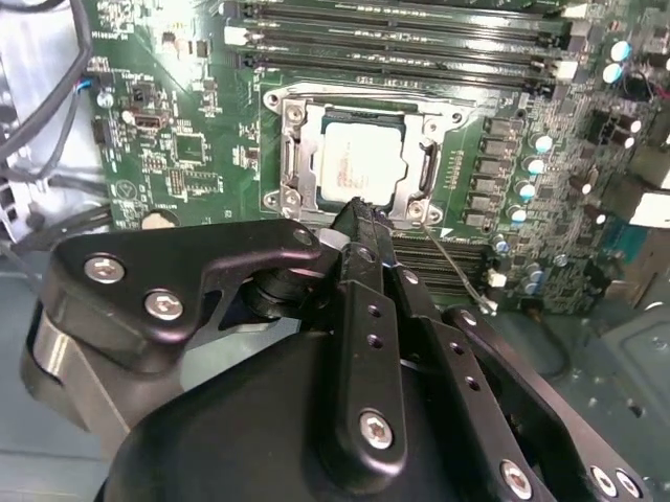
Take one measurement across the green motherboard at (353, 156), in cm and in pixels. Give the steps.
Physical size ≈ 28.5 cm
Endpoints: (103, 156), (630, 156)
Size in the image = 630 − 103 = 527 px
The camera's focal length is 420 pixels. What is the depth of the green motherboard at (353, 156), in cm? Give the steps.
Depth = focal length × physical size / size in the image = 420 × 28.5 / 527 = 22.7 cm
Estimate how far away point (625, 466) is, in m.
0.08
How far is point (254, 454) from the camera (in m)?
0.06
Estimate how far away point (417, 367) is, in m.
0.09
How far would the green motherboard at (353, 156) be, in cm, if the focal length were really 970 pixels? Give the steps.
Depth = focal length × physical size / size in the image = 970 × 28.5 / 527 = 52.5 cm
